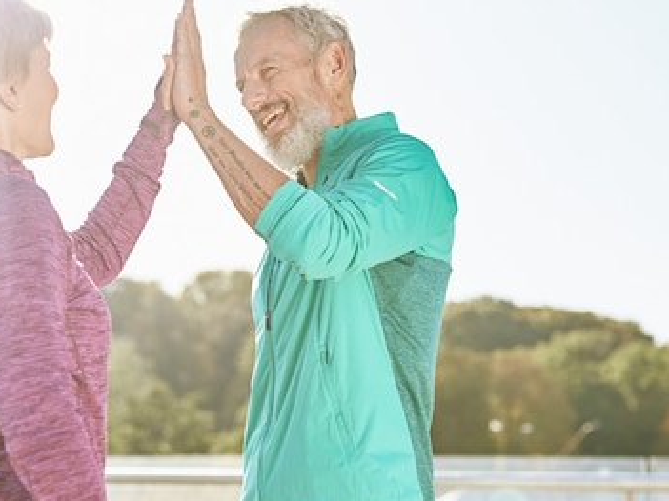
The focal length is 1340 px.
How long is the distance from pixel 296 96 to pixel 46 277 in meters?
0.93

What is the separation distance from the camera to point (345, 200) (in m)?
1.82

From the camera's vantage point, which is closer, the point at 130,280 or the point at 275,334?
the point at 275,334

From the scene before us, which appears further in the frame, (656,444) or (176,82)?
(656,444)

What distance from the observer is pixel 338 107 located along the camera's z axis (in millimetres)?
2183

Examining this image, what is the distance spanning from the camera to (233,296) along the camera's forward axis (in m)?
27.5

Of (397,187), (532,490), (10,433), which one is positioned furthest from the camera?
(532,490)

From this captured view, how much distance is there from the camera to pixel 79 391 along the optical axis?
1354 millimetres

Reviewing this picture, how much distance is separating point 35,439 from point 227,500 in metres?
3.57

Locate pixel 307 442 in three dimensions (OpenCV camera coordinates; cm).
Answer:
(-4, 26, 183)

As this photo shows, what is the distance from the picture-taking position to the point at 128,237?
194cm

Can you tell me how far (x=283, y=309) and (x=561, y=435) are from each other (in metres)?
24.3

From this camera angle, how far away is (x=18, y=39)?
138cm

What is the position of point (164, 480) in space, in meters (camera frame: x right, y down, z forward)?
(-0.61, 0.83, 4.83)

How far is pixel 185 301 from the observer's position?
27.2 metres

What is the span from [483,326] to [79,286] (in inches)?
1000

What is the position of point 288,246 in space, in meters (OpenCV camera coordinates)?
(-0.06, 0.00, 1.75)

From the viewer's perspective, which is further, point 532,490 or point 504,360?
point 504,360

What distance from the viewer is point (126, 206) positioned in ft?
6.43

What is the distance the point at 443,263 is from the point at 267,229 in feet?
1.07

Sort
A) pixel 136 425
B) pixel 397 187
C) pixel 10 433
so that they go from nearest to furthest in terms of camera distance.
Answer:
pixel 10 433, pixel 397 187, pixel 136 425

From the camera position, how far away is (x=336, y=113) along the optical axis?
2.18 meters

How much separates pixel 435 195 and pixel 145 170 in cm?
43
